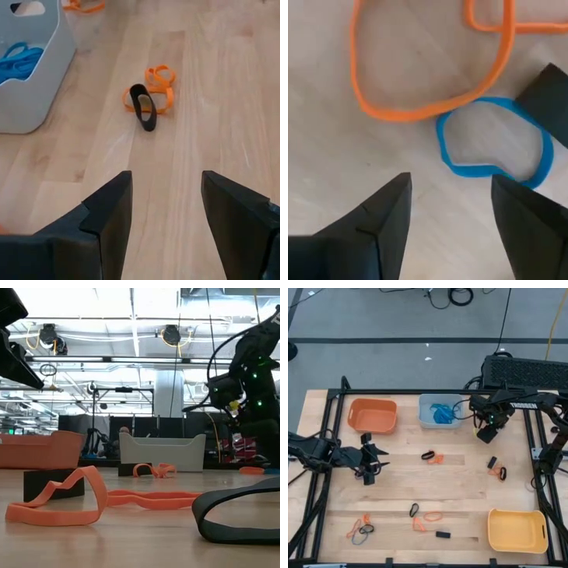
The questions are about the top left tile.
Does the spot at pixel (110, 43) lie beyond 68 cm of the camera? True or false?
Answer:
False.
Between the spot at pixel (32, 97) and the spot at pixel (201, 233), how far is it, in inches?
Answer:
Just about 9.3 in.
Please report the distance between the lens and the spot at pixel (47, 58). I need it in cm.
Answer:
31.5 cm from the camera.
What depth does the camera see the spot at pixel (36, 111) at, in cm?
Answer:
30.6 cm from the camera.
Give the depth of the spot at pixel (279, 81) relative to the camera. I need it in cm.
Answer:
Close to 28.9 cm.
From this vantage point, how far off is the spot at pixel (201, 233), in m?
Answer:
Depth: 0.215 m.
